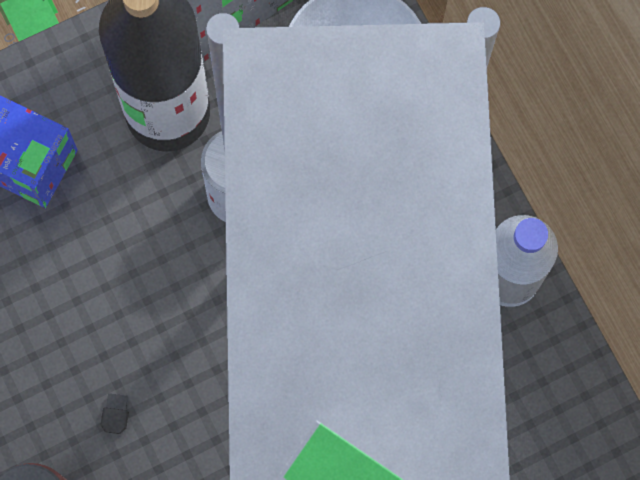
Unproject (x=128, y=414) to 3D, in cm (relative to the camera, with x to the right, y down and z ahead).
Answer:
(-18.8, 17.1, 165.9)

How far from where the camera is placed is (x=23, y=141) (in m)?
1.655

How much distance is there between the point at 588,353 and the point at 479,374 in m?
0.677

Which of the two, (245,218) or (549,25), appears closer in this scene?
(245,218)

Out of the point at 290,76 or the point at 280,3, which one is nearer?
the point at 290,76

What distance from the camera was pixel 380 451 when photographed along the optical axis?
3.335 feet

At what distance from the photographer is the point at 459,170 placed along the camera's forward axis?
106.0 centimetres

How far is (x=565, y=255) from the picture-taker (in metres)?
2.375

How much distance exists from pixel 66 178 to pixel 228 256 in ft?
2.329

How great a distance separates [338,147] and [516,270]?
54.3cm

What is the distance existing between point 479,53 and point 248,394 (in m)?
0.264

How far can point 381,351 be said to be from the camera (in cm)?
103.2

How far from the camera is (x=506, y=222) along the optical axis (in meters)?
1.586

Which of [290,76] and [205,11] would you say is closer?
[290,76]

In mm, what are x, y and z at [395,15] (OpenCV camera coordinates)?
(78, -231, 1740)

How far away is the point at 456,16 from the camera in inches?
91.88

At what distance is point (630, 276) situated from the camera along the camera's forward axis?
212.5cm
